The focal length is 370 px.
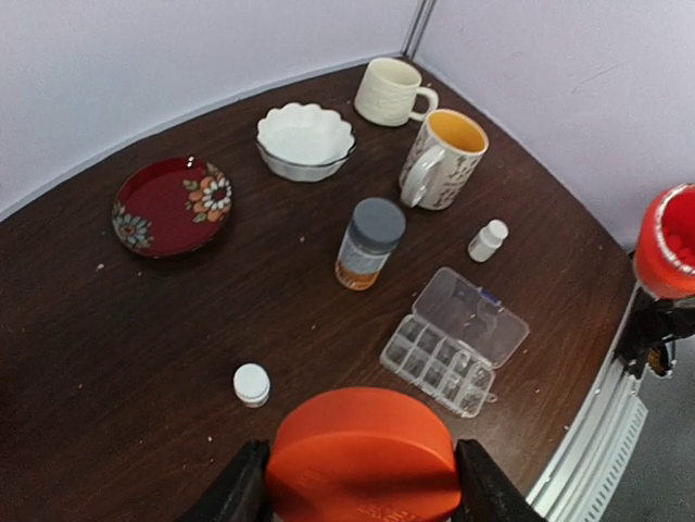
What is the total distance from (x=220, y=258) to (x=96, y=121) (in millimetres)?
299

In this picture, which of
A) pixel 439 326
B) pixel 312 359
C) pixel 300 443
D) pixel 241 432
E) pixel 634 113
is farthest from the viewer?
pixel 634 113

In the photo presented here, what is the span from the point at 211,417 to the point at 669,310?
2.110ft

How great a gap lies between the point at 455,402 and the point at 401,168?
0.350m

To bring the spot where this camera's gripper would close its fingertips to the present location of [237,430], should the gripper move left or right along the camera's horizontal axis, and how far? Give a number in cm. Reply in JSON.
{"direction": "left", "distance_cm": 11.8}

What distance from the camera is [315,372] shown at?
14.47 inches

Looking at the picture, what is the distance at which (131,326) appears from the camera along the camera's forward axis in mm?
341

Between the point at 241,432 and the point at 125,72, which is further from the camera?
the point at 125,72

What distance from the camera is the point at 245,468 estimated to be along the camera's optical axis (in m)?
0.076

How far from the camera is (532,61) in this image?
1.994 ft

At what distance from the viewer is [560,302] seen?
0.490 meters

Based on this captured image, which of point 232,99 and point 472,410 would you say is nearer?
point 472,410

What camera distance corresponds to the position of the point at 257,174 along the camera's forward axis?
47.8 cm

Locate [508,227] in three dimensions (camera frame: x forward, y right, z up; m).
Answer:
(0.538, 0.238, 0.069)

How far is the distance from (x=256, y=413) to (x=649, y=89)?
796 millimetres

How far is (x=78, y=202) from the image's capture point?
1.286 ft

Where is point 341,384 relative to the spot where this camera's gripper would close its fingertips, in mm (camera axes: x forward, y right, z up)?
(274, -17, -63)

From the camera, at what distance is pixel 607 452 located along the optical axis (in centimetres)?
38.4

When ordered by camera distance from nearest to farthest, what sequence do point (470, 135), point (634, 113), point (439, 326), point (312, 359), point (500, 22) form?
point (312, 359) < point (439, 326) < point (470, 135) < point (634, 113) < point (500, 22)

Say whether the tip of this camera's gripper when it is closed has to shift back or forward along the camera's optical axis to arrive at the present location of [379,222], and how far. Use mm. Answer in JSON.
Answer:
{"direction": "forward", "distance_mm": 250}

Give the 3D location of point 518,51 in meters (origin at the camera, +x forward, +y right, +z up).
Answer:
(0.618, 0.336, 0.458)

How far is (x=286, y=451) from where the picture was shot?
7.6cm

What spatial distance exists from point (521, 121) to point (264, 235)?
61.9 cm

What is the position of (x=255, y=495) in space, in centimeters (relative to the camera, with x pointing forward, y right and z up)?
(7.9, -2.6, -5.6)

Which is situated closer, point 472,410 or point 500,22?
point 472,410

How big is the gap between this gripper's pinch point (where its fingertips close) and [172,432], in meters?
0.295

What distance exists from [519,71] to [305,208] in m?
0.562
